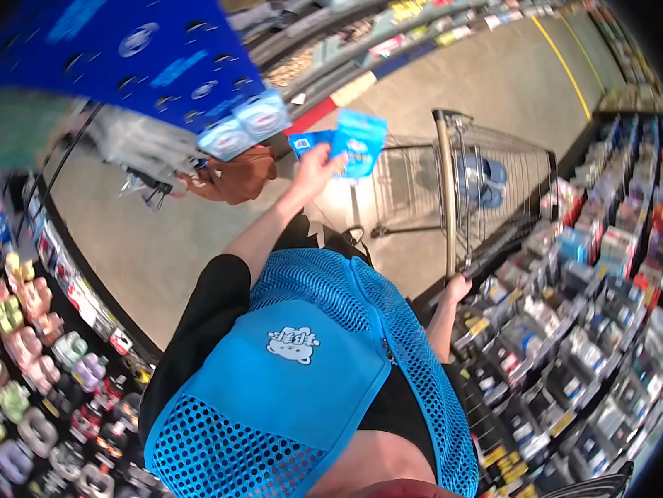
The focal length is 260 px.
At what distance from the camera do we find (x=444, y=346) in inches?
19.29

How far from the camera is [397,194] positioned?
1.461m

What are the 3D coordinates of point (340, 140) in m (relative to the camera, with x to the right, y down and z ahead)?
(0.019, -0.192, 0.421)

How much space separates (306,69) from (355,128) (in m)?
0.311

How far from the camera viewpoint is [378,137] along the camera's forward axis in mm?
410

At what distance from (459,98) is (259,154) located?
134.7 cm

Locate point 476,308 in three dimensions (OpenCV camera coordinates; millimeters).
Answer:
(841, 331, 1271)

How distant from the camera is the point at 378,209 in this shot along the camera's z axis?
147.1 cm

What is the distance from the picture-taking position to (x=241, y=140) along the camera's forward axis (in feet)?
1.534

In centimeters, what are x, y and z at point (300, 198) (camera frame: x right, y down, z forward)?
(-5.4, -8.9, 44.2)

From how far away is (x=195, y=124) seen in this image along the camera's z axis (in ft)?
1.091

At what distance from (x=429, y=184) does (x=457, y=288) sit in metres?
1.033

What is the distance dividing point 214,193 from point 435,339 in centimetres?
79.5

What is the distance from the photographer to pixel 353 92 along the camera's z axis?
1077 millimetres

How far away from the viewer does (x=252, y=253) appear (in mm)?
389

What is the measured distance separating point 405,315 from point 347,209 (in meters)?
1.154

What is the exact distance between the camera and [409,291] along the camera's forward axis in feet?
5.339

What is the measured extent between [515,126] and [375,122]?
1877mm
